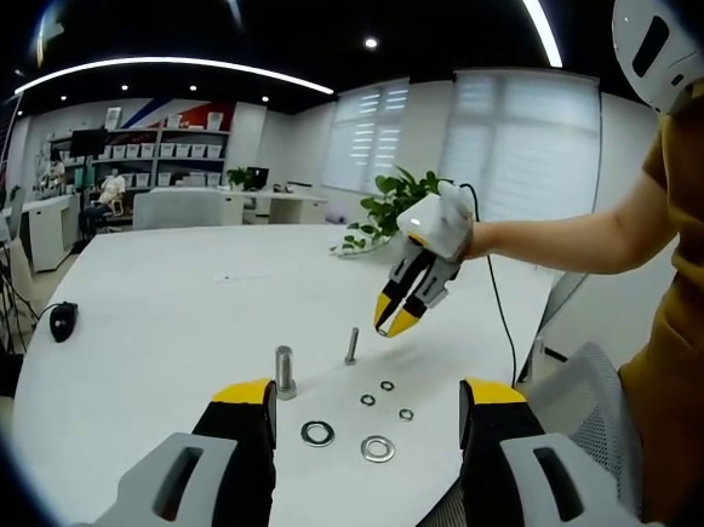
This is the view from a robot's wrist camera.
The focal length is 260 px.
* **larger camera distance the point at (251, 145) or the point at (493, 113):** The point at (251, 145)
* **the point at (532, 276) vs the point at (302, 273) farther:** The point at (532, 276)
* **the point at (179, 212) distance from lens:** 1.29 m
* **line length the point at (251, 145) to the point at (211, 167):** 0.89 m
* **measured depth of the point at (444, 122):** 2.37 m
